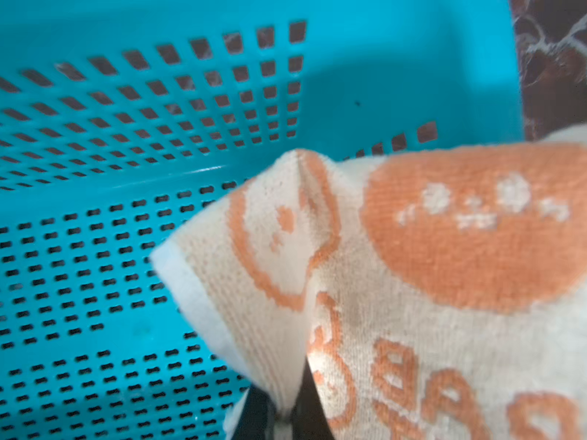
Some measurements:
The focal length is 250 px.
the peach-orange bunny towel at 429,248 depth from viewpoint (cm) = 6.8
line length the peach-orange bunny towel at 429,248 to the blue basket at 86,190 (cm) = 19.5
lens-to-spot at pixel 196,397 distance (cm) = 17.6
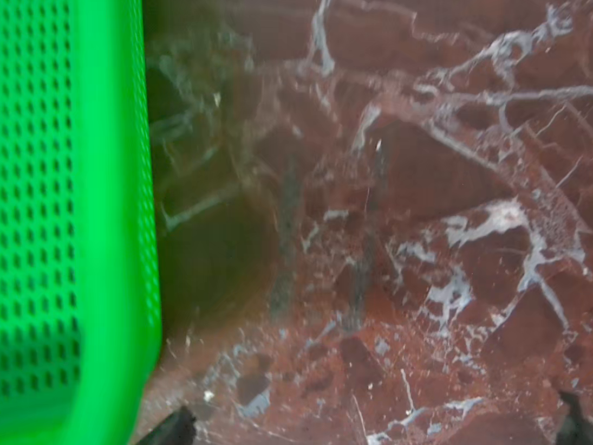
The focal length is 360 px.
the spot at pixel 592,199 depth from viewpoint (cm) = 19.5
line length the spot at pixel 504,118 to the spot at pixel 592,199 (cm) = 7.3
lens-to-spot at pixel 555,100 distance (cm) = 21.1
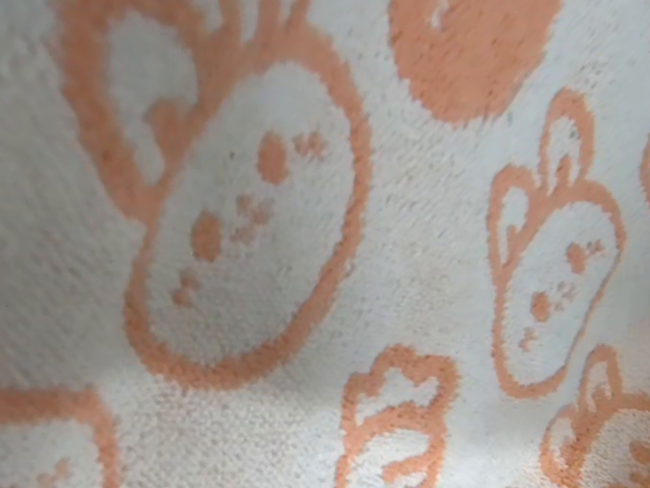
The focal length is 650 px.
the spot at pixel 94,57 depth from viewpoint (cm) = 7.9
line length the spot at pixel 418,87 to the spot at pixel 160,135 (cm) = 4.8
lens-to-spot at pixel 144,353 distance (cm) = 9.1
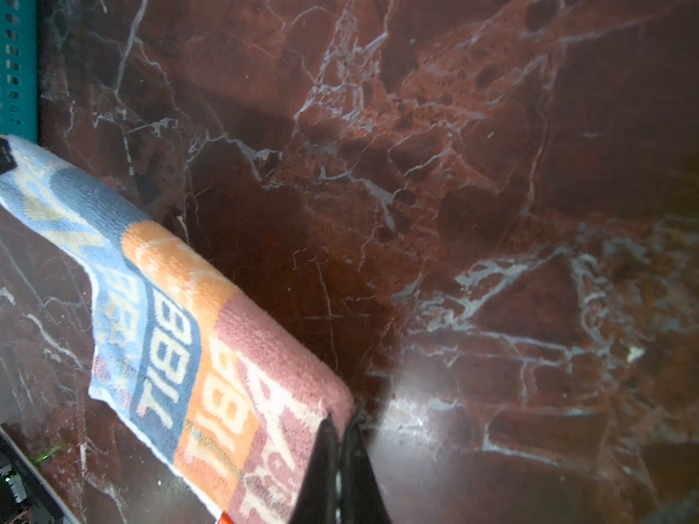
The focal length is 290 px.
the spot at pixel 538,276 depth from viewpoint (cm) = 13.5
line length the spot at pixel 264,222 to the spot at pixel 670,22 (cm) = 19.0
lens-to-spot at pixel 264,222 distance (cm) = 18.5
